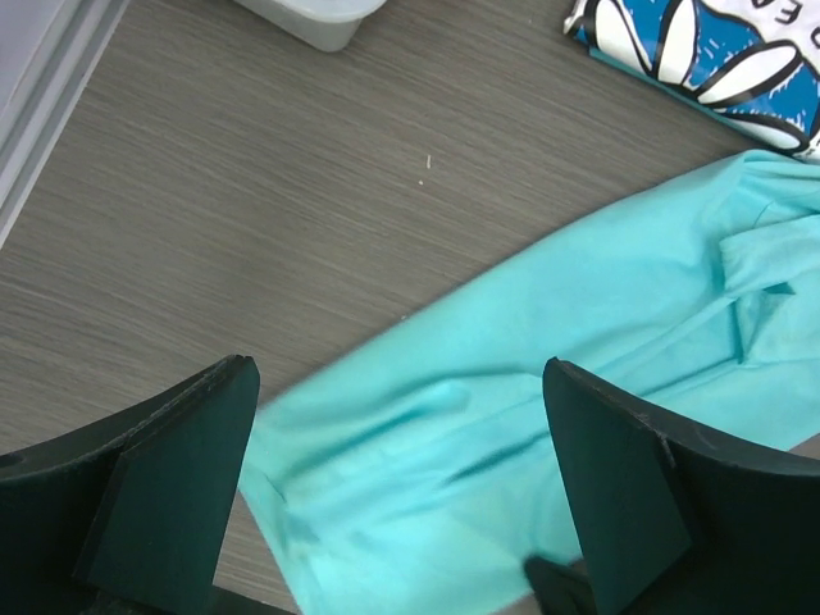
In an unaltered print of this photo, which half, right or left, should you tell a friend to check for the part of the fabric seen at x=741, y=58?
right
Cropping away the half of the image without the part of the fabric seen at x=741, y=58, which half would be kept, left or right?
right
